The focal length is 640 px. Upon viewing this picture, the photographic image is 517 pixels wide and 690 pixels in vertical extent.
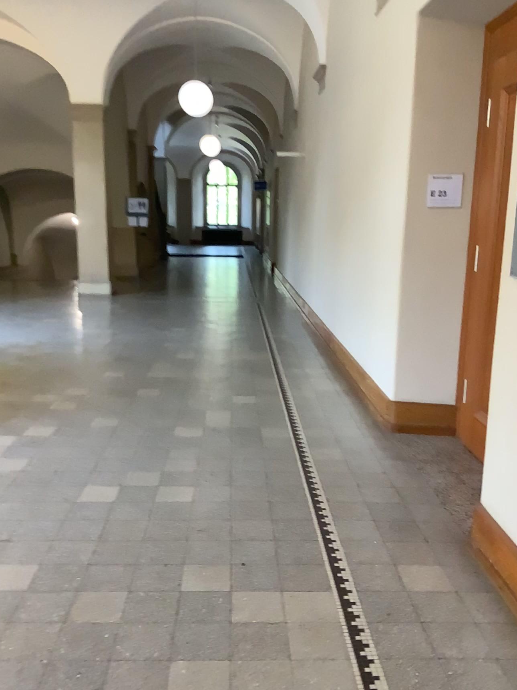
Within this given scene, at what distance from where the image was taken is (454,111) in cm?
407

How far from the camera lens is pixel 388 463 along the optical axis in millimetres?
3838

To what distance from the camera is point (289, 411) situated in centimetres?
466

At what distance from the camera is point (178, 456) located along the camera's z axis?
3.84 meters

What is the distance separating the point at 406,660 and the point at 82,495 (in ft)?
6.03

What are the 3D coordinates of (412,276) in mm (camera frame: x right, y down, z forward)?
(1033, -459, 4291)

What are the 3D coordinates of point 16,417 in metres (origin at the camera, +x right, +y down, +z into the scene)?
(-1.69, 0.51, 4.43)

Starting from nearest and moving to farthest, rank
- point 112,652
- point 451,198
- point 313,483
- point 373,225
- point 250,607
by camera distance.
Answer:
point 112,652
point 250,607
point 313,483
point 451,198
point 373,225

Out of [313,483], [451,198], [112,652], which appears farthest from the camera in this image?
[451,198]

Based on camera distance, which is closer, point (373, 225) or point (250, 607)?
point (250, 607)

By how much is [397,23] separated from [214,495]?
10.6 feet

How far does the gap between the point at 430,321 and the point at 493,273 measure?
66cm

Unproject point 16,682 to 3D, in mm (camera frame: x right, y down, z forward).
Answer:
(-760, 1057, 1994)

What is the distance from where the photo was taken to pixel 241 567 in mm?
2668

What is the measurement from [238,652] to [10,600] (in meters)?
0.90

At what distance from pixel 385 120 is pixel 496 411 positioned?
2.62 m

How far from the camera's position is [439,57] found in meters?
4.02

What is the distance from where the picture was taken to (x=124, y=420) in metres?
4.42

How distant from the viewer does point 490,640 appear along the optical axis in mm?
2238

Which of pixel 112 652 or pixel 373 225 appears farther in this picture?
pixel 373 225

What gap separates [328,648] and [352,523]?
95 centimetres

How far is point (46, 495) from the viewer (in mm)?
3276

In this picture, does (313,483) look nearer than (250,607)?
No
